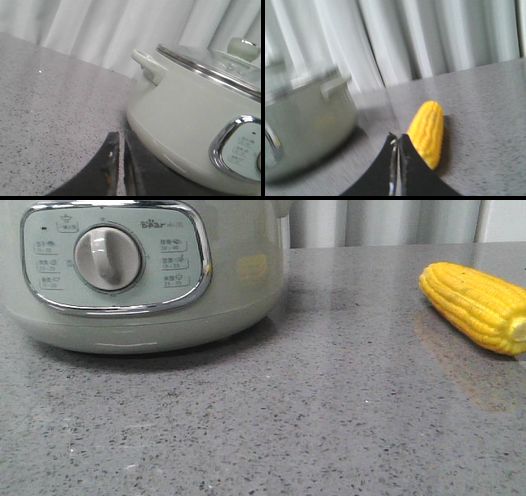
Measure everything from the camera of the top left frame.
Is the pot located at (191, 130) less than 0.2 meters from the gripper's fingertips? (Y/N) Y
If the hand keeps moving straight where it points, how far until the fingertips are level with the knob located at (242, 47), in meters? 0.215 meters
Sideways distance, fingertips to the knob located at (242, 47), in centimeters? Right 17.5 centimeters
